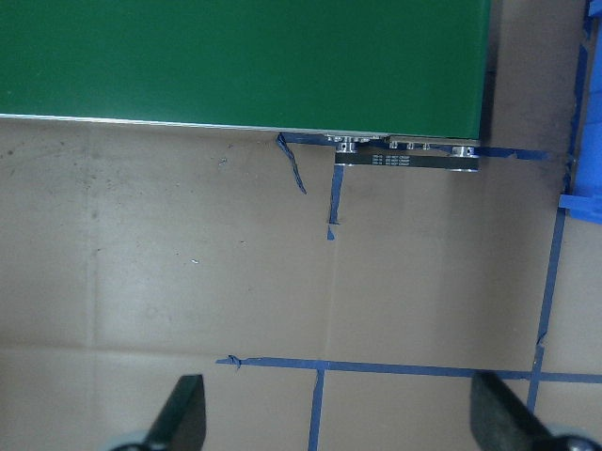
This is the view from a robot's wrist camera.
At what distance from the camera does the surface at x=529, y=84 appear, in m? About 0.440 meters
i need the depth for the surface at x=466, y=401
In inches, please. About 19.0 inches
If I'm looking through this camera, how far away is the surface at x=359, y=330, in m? About 0.469 meters
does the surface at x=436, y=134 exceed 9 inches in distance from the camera Yes
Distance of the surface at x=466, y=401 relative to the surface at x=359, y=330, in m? About 0.145 meters
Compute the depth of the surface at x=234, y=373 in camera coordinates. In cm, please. About 47.3 centimeters
